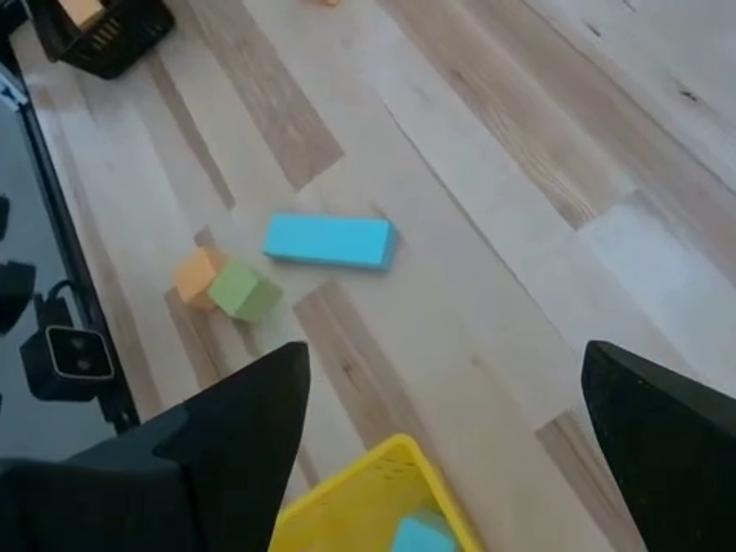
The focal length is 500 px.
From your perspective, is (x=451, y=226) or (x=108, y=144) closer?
(x=451, y=226)

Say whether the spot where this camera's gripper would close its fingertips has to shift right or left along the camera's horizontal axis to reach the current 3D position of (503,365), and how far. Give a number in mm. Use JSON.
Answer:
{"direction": "right", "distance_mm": 61}

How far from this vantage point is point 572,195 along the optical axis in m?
0.29

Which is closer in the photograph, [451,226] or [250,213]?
[451,226]

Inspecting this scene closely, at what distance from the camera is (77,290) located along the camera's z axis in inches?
16.87

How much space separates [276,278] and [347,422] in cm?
11.4

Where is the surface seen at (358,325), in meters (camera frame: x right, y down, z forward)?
(-0.006, 0.033, 0.326)

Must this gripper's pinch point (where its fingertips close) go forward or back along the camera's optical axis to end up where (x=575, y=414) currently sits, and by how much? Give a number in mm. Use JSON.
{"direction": "forward", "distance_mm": 154}

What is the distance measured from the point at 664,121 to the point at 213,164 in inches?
12.83

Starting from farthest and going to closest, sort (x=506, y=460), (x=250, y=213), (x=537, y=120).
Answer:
(x=250, y=213), (x=537, y=120), (x=506, y=460)

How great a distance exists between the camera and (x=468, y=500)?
0.892 ft

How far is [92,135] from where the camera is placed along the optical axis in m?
0.48

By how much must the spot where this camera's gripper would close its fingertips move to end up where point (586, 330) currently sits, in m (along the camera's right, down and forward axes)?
(0.105, 0.011, 0.164)

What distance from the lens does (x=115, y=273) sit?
421mm

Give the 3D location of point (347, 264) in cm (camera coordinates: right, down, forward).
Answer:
(-1.3, -0.7, 33.2)

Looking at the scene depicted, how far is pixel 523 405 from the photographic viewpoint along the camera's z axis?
0.27 metres

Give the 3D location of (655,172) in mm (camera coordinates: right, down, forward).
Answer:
(168, -60, 279)

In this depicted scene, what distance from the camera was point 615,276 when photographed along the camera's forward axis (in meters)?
0.27

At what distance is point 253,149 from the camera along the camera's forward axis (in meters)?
0.40

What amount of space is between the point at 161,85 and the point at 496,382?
392 mm

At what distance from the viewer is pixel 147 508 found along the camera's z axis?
5.2cm

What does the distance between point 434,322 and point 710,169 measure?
181 millimetres

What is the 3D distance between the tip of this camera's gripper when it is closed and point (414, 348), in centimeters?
20.1

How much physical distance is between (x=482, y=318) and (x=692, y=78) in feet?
0.63

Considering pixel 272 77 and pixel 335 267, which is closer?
pixel 335 267

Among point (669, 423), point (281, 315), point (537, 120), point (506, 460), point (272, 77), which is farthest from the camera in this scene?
point (272, 77)
